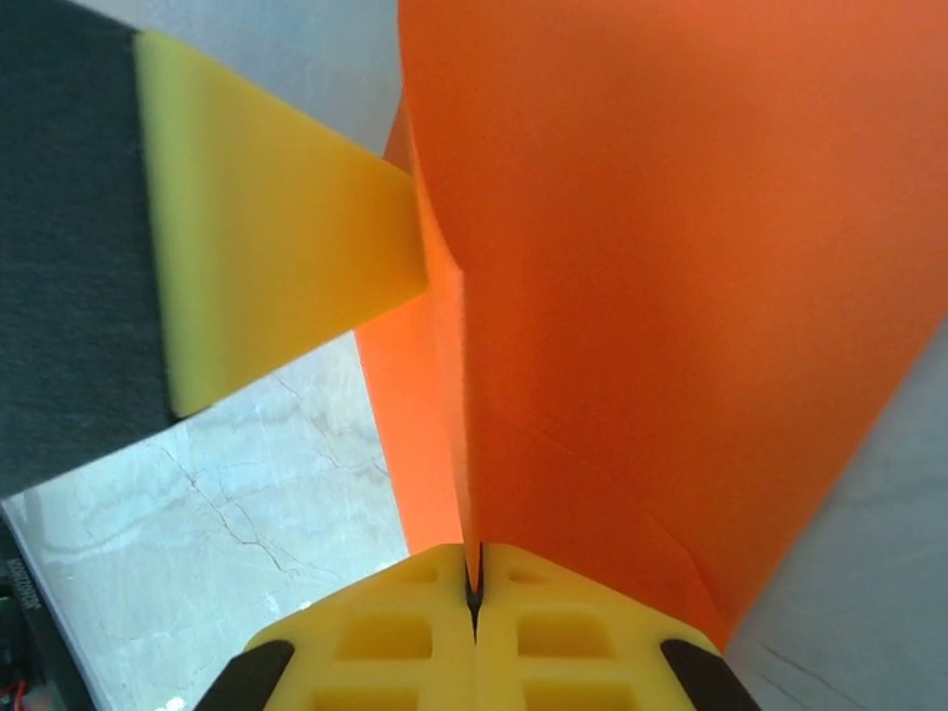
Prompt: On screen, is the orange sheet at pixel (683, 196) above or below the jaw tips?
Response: Above.

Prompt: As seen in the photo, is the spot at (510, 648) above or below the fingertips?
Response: Below.

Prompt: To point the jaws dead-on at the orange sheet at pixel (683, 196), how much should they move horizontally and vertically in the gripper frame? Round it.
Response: 3 cm to the right and 6 cm up.

